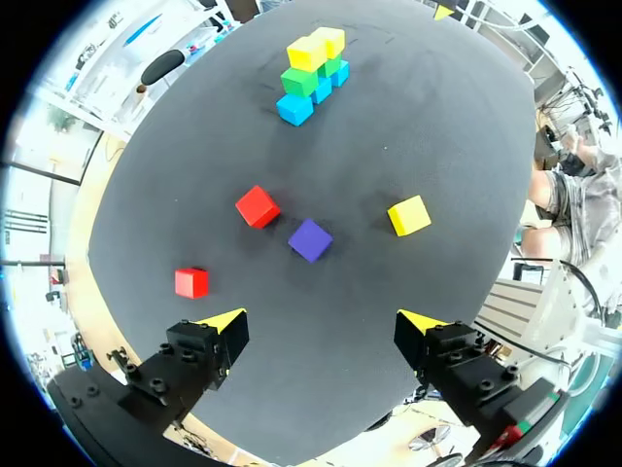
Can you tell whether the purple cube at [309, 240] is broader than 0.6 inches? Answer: yes
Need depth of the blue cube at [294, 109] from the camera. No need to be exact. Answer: 8 inches
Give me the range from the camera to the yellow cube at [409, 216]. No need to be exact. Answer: 7 inches
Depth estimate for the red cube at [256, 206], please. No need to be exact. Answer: 7 inches
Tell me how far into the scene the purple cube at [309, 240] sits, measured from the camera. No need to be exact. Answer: 7 inches
